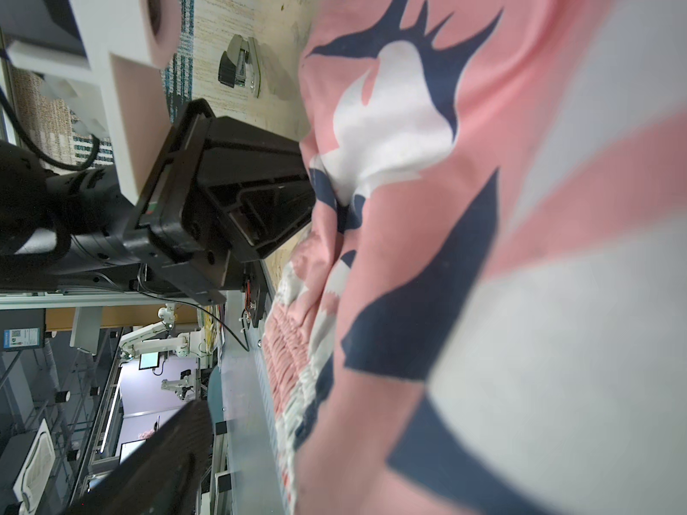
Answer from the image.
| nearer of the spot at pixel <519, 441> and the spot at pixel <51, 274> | the spot at pixel <519, 441> |
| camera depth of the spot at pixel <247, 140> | 14.8 cm |
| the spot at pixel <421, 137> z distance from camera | 8.5 cm |
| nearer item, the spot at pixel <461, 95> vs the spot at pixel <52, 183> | the spot at pixel <461, 95> |
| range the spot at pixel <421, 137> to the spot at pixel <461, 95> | 1.4 cm |
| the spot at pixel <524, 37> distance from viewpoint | 6.3 cm |
